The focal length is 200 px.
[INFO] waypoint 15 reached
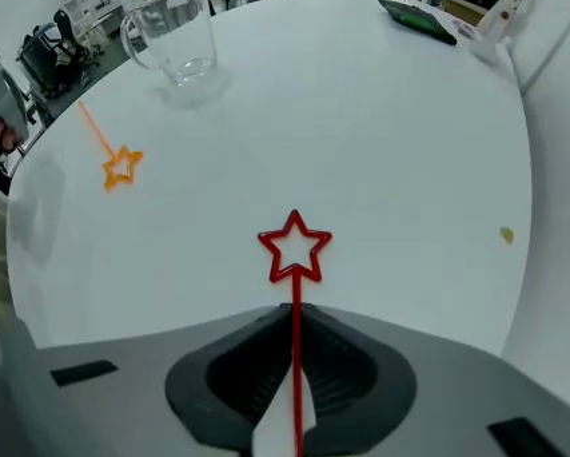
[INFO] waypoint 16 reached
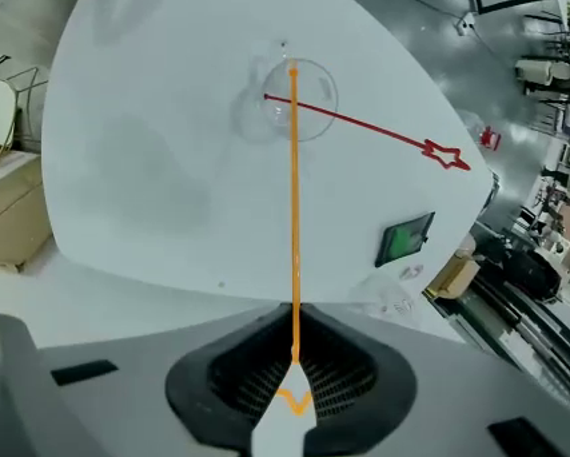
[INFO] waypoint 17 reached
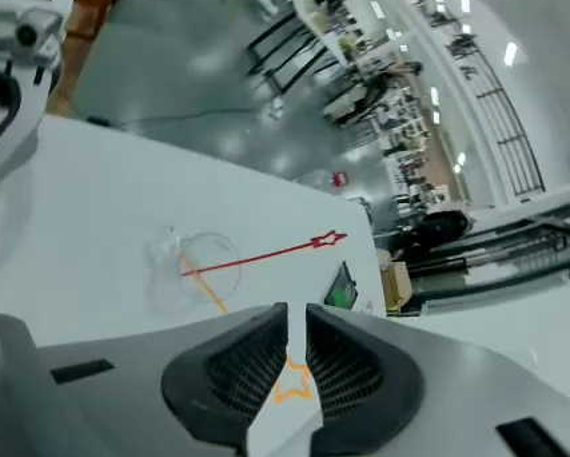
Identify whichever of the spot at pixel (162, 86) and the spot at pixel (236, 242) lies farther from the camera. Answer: the spot at pixel (162, 86)
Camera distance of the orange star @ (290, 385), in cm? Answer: 38.8 cm
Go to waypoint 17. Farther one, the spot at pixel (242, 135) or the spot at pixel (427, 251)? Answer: the spot at pixel (427, 251)
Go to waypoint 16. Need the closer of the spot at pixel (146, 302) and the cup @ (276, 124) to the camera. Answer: the cup @ (276, 124)
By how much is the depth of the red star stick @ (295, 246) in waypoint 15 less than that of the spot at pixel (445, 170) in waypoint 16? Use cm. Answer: 27.7 cm
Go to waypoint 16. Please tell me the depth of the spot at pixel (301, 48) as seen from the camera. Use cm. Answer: 21.0 cm
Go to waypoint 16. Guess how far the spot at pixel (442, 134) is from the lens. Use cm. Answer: 34.3 cm
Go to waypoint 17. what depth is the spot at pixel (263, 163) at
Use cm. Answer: 156.2 cm
